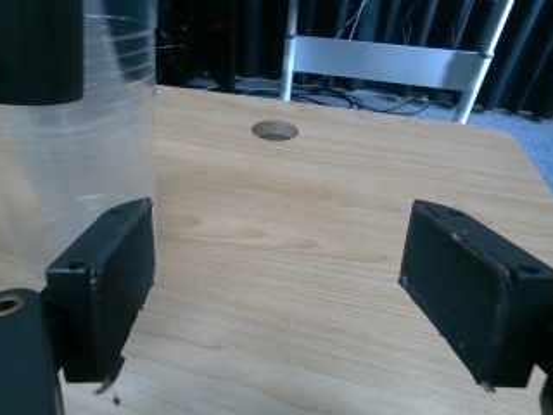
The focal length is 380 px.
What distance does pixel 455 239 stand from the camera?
0.083 metres

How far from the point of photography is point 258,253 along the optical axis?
9.93 inches

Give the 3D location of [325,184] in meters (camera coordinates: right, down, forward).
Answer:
(0.041, -0.020, 0.326)

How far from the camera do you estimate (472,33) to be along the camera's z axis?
1.818m

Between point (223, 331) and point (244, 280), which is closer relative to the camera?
point (223, 331)

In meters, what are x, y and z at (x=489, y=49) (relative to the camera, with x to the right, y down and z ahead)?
(0.766, -0.572, 1.426)

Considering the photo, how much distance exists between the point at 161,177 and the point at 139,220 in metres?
0.238

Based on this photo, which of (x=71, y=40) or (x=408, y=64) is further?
(x=408, y=64)

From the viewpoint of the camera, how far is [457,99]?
1.972 m

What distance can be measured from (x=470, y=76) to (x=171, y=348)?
1644 millimetres

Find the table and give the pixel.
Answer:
[308,197]

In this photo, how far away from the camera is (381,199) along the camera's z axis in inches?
12.32

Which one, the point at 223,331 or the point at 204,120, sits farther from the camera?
the point at 204,120

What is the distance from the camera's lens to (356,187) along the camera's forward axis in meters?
0.324

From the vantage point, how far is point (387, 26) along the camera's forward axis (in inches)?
70.91

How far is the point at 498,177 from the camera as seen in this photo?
35.3cm

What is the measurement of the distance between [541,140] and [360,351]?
6.488 feet
